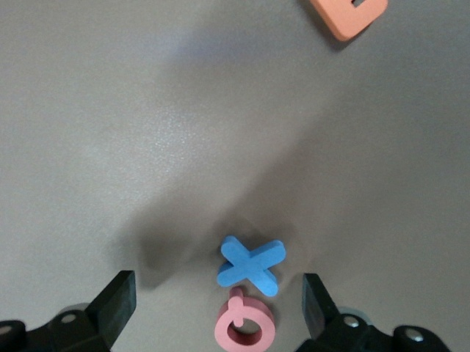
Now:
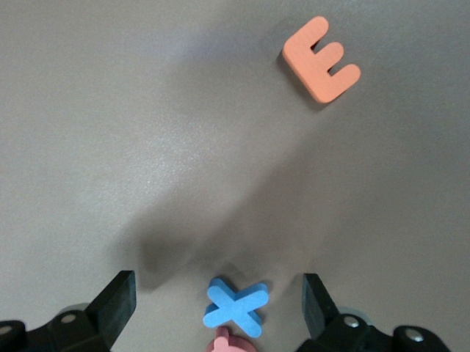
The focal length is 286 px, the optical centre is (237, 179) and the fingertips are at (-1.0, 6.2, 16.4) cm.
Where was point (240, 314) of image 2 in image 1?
[255, 272]
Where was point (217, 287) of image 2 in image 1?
[231, 243]
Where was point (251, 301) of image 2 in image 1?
[267, 257]
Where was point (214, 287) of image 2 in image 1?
[228, 244]
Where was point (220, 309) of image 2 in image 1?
[235, 267]
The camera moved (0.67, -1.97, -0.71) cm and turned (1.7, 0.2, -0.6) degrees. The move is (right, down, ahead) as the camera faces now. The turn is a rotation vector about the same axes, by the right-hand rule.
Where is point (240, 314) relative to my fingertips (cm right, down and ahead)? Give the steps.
Same point in image 1: (255, 272)
Lens distortion: small
Corrected for the turn = (255, 272) rotated by (-1.7, -0.2, 0.6) degrees = (253, 282)
Parallax in y = 282 − 314 = -32 px
Pixels from centre = 282 − 179 = 103 px
Depth = (focal length × move down − pixels from centre × move ahead) ÷ parallax = (286 × (-1.97) − 103 × (-0.71)) ÷ (-32) = (-563.42 − (-73.13)) ÷ (-32) = -490.29 ÷ (-32) = 15.3 cm
Right of the camera = (x − centre x) × depth ÷ focal length = (240 − 237) × 15.3 ÷ 286 = 0.2 cm
Down from the camera = (y − centre y) × depth ÷ focal length = (314 − 179) × 15.3 ÷ 286 = 7.2 cm
Offset = (right, down, depth) − fingertips = (0.2, 7.2, 15.3) − (-1.0, 6.2, 16.4) = (1.2, 1.0, -1.1) cm
Would closing now pinch that exact spot? yes
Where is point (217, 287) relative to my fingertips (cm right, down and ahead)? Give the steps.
Same point in image 1: (231, 243)
Lens distortion: small
Corrected for the turn = (231, 243) rotated by (-1.7, -0.2, 0.6) degrees = (229, 252)
Parallax in y = 252 − 287 = -35 px
Pixels from centre = 252 − 179 = 73 px
Depth = (focal length × move down − pixels from centre × move ahead) ÷ parallax = (286 × (-1.97) − 73 × (-0.71)) ÷ (-35) = (-563.42 − (-51.83)) ÷ (-35) = -511.59 ÷ (-35) = 14.6 cm
Right of the camera = (x − centre x) × depth ÷ focal length = (217 − 237) × 14.6 ÷ 286 = -1.0 cm
Down from the camera = (y − centre y) × depth ÷ focal length = (287 − 179) × 14.6 ÷ 286 = 5.5 cm
Offset = (right, down, depth) − fingertips = (-1.0, 5.5, 14.6) − (-1.0, 6.2, 16.4) = (0.0, -0.7, -1.8) cm
Would closing now pinch that exact spot? yes
